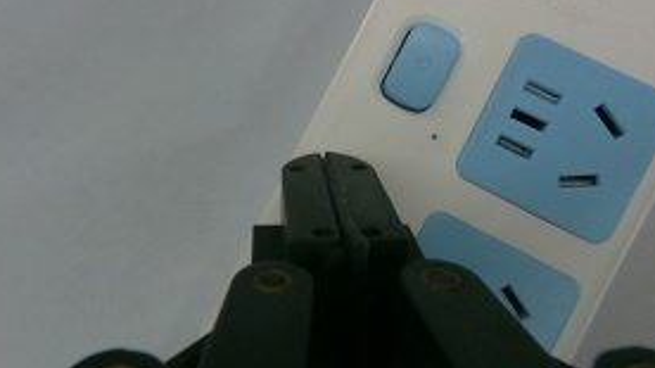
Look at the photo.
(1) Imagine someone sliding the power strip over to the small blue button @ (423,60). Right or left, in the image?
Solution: Left.
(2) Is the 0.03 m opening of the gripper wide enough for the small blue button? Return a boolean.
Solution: True
